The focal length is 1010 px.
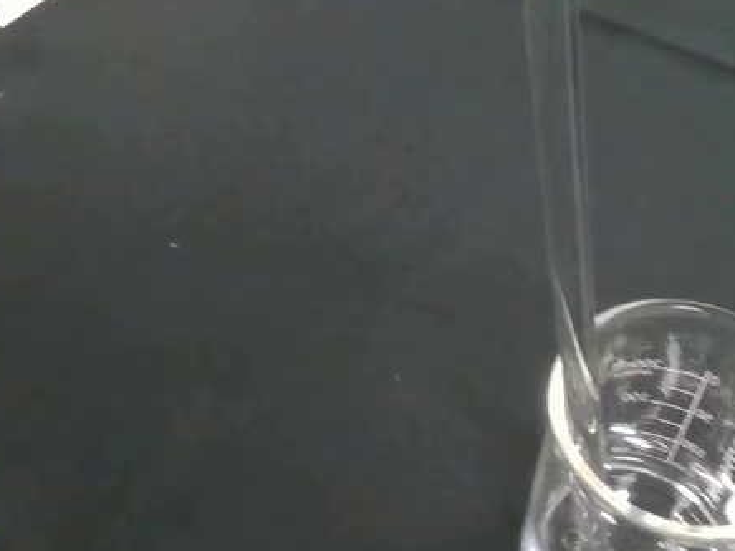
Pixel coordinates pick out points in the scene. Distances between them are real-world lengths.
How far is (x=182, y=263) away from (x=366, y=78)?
5.27 inches

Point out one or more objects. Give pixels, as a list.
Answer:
- beaker [674,518]

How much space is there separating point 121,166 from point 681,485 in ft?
0.860

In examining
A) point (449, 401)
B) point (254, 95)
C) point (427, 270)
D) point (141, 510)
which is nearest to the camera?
point (141, 510)

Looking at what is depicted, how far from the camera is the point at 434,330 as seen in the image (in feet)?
1.237

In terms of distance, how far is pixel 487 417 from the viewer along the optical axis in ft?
1.154

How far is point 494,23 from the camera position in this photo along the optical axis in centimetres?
49.7

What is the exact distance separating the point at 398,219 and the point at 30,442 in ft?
0.540

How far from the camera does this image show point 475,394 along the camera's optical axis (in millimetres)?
358

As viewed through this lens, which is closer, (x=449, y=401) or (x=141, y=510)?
(x=141, y=510)

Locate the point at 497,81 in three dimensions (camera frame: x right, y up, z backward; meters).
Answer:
(0.060, 0.090, -0.469)

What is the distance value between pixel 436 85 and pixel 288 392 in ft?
0.589

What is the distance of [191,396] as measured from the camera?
14.13 inches

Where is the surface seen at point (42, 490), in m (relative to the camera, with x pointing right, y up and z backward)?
(-0.107, -0.071, -0.335)

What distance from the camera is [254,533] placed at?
324 millimetres

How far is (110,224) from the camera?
413 millimetres

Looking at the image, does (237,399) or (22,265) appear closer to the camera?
(237,399)

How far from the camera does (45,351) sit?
1.219 feet
